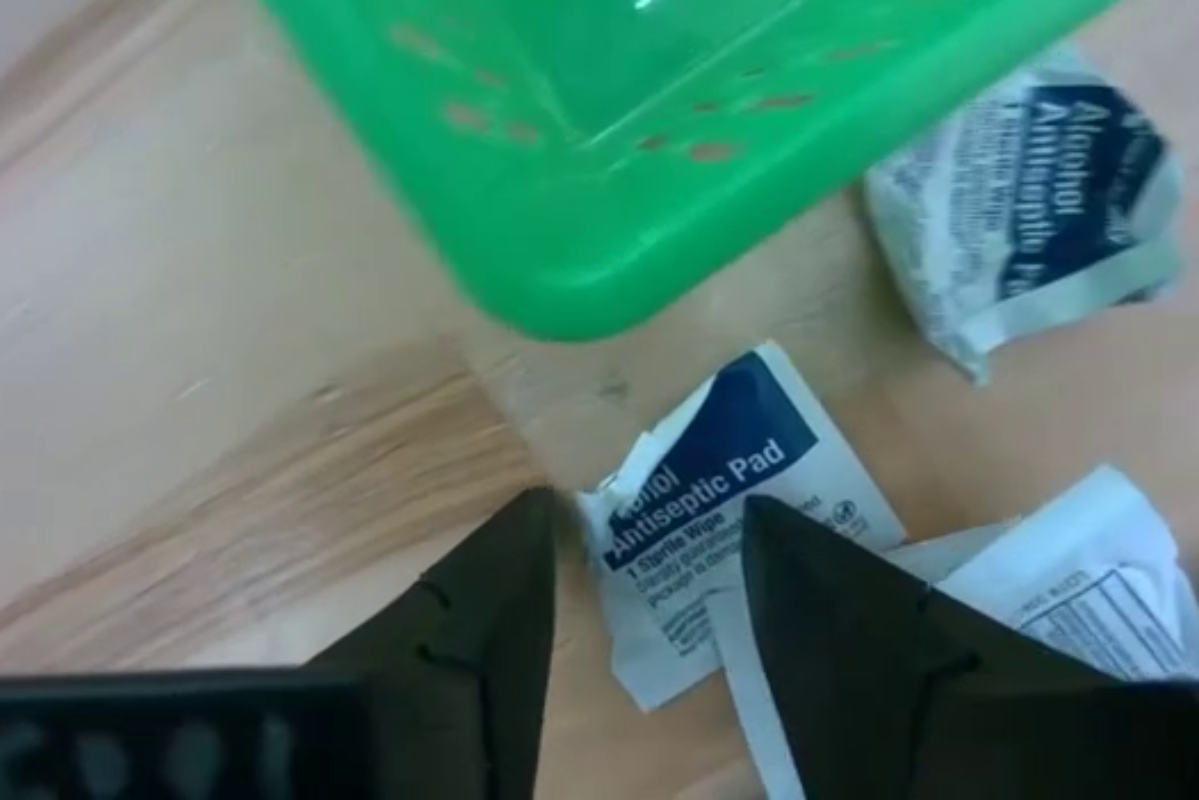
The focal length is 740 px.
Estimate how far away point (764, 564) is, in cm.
9.5
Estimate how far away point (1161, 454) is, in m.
0.111
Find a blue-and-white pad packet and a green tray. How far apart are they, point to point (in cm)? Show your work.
Blue-and-white pad packet: pixel (1026, 199), depth: about 9.9 cm
Green tray: pixel (607, 124), depth: about 10.0 cm
Gap in the image plane: about 5.8 cm
Depth gap = 10.0 - 9.9 = 0.1 cm
Total distance = sqrt(gap in the image plane^2 + depth gap^2) = sqrt(5.8^2 + 0.1^2) = 5.8 cm
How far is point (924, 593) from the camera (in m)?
0.073
